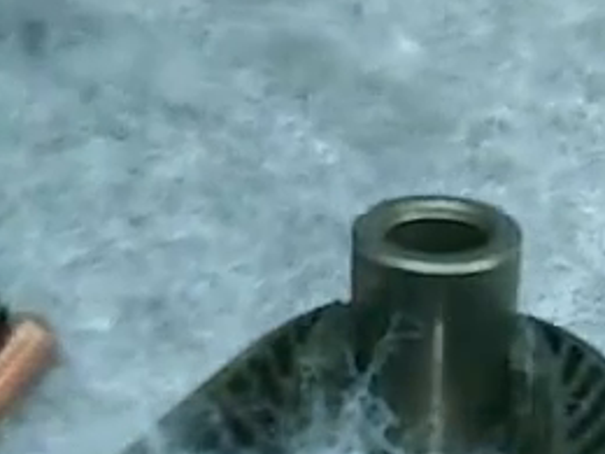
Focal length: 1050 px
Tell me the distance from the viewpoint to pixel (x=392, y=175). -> It's roughly 0.172 meters from the lens.
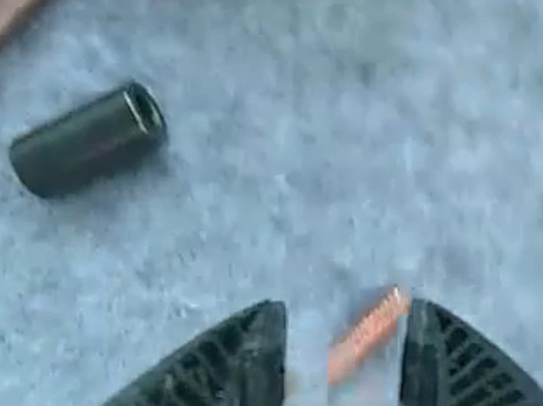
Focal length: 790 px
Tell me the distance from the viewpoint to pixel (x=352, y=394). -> It's roughly 0.186 meters from the lens.
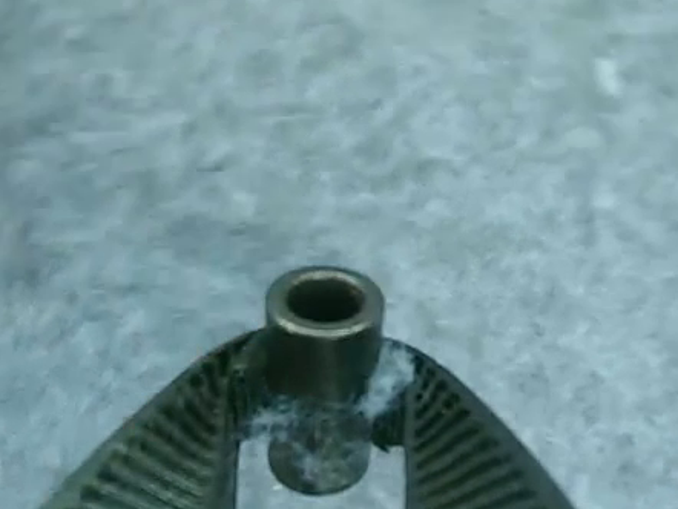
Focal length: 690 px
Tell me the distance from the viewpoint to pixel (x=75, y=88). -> It's roughly 0.188 meters from the lens.
